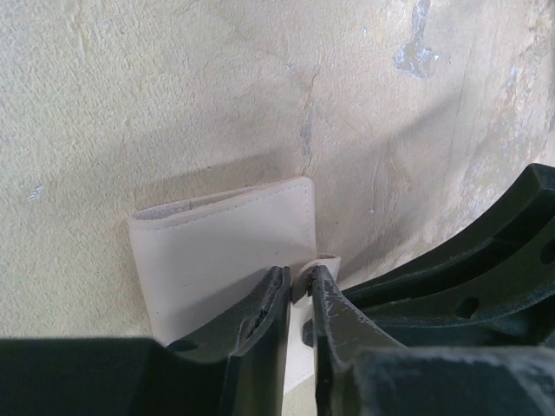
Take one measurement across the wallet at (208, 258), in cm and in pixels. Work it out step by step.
Actual span ≈ 7.7 cm
Endpoints: (139, 282), (314, 222)
Span in the image = √((314 − 139)² + (282 − 222)²) = 185 px
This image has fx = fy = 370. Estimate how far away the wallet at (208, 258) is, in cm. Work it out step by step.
Distance from the camera = focal length × actual span ÷ span in the image = 370 × 7.7 ÷ 185 = 15.4 cm
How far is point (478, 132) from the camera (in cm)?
26.0
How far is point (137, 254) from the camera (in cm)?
13.1
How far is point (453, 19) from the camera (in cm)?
21.2
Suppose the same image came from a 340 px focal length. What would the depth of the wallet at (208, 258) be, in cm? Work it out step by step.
Distance from the camera = focal length × actual span ÷ span in the image = 340 × 7.7 ÷ 185 = 14.2 cm
